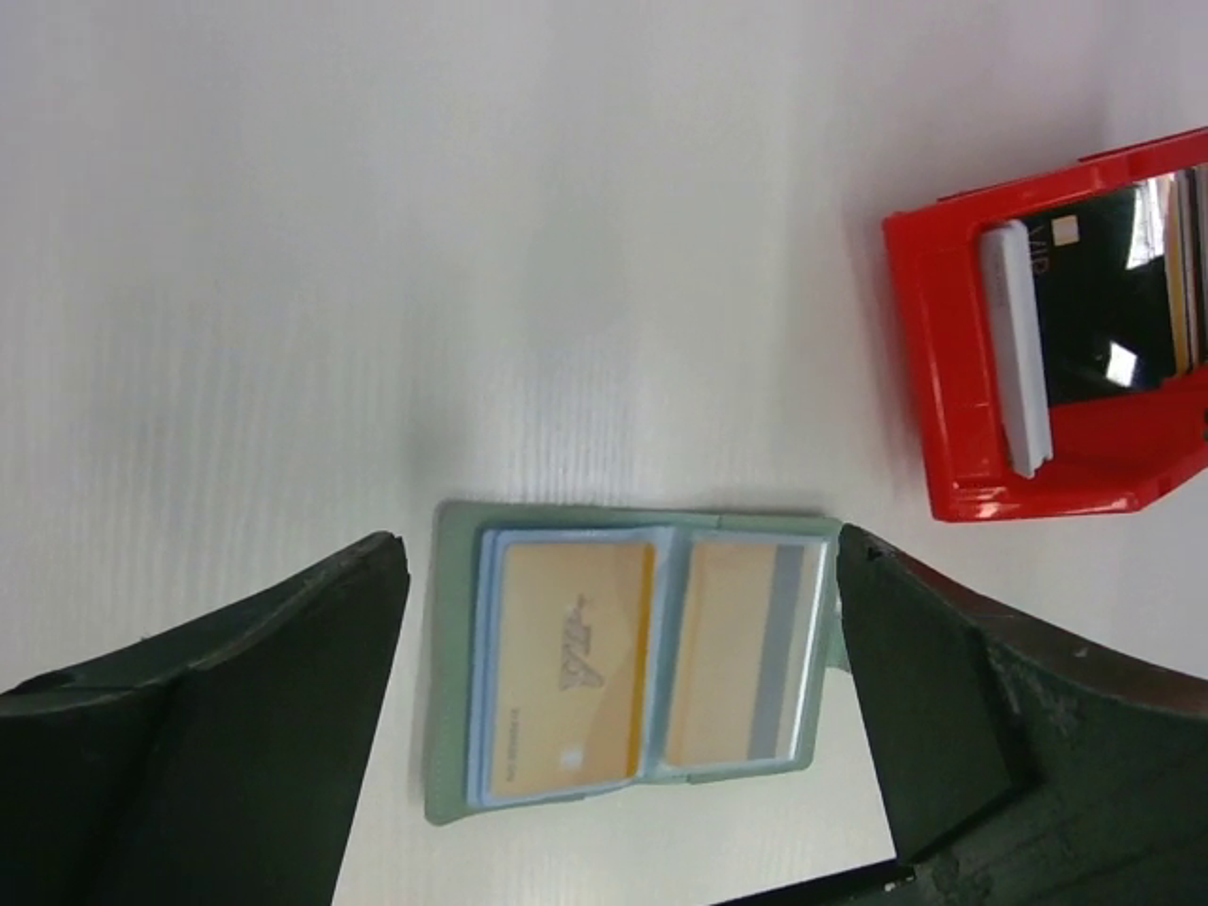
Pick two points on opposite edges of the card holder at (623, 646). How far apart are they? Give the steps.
Physical size ≈ 9.7 cm
Edge pixels: (628, 783), (637, 511)
Size in pixels = √((637 - 628)² + (783 - 511)²) = 272 px
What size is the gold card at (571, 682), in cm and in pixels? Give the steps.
Physical size ≈ 8.5 cm
Edge pixels: (566, 787), (578, 542)
Size in pixels = √((578 - 566)² + (787 - 542)²) = 245 px
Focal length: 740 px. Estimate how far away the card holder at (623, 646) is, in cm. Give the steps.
Distance = focal length · physical size / size in pixels = 740 · 9.7 / 272 = 26.4 cm
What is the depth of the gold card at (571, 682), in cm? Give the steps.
Distance = focal length · physical size / size in pixels = 740 · 8.5 / 245 = 25.7 cm
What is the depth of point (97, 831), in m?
0.064
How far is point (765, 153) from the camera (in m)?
0.268
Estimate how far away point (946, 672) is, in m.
0.096
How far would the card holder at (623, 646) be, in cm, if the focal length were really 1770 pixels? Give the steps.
Distance = focal length · physical size / size in pixels = 1770 · 9.7 / 272 = 63.1 cm
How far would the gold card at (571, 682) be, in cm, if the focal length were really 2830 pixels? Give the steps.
Distance = focal length · physical size / size in pixels = 2830 · 8.5 / 245 = 98.2 cm
